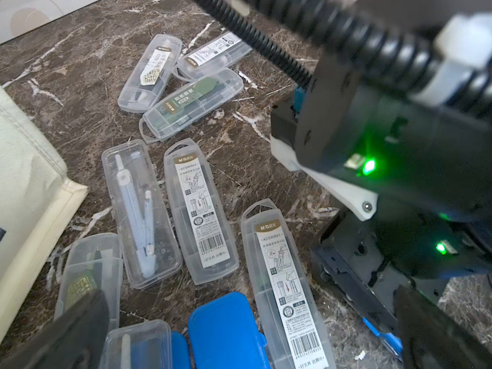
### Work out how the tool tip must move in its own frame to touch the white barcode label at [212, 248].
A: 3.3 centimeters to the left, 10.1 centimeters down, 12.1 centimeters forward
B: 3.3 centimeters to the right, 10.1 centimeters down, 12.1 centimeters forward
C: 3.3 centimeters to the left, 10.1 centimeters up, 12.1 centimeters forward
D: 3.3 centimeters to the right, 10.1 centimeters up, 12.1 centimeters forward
A

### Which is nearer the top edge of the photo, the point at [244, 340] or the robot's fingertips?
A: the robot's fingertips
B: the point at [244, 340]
A

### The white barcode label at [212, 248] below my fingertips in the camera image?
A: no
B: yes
A

